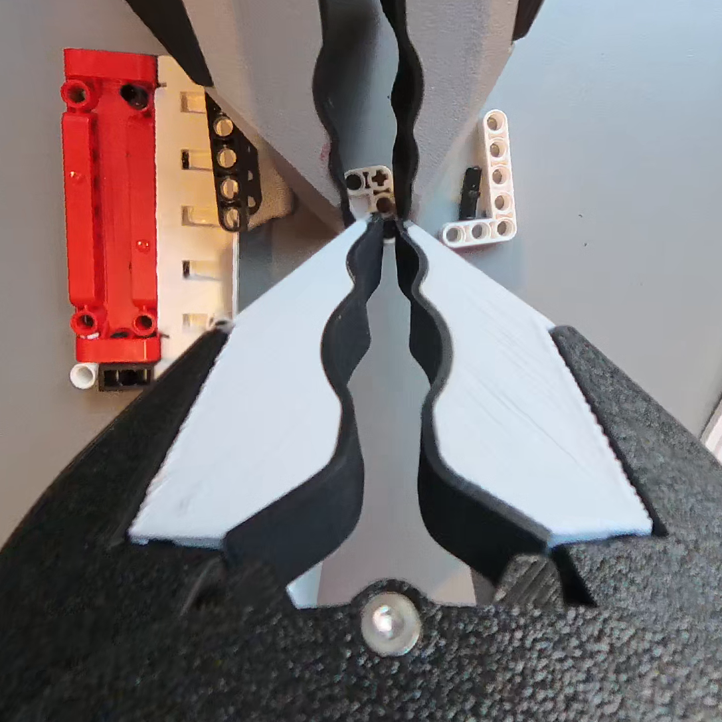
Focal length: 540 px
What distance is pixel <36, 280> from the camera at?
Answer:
About 16.6 centimetres.
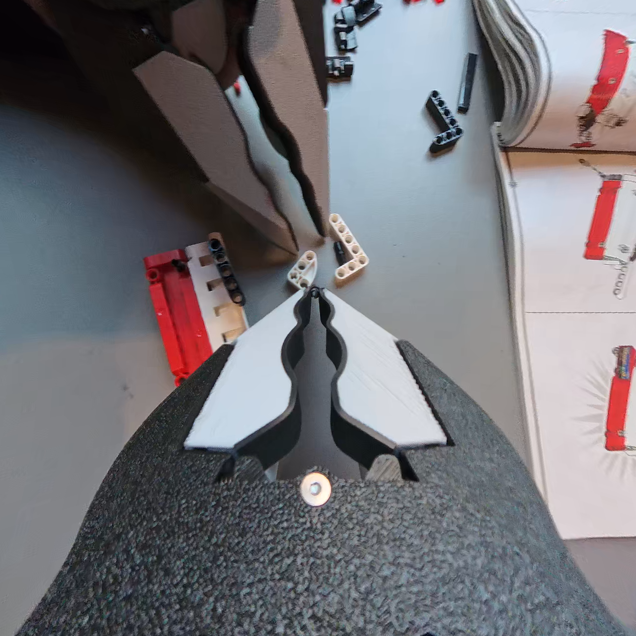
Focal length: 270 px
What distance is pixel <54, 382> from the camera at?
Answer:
About 15.2 centimetres.
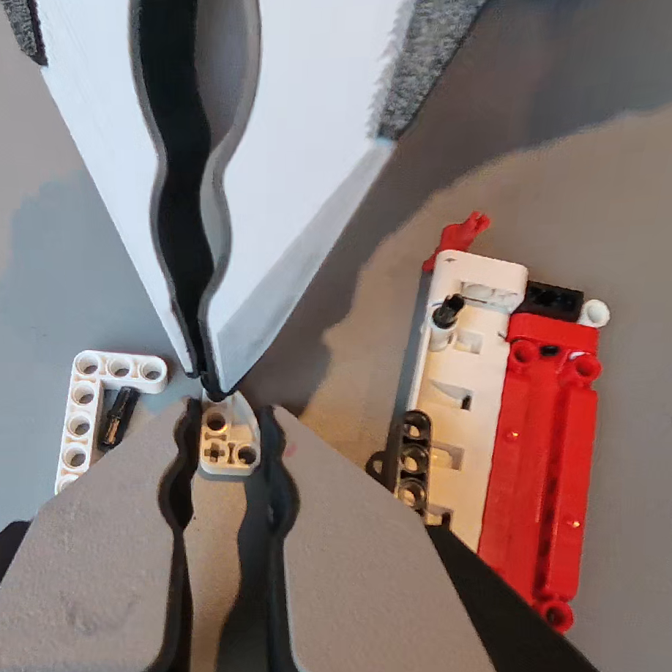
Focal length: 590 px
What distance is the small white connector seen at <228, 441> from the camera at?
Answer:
About 14.4 centimetres.
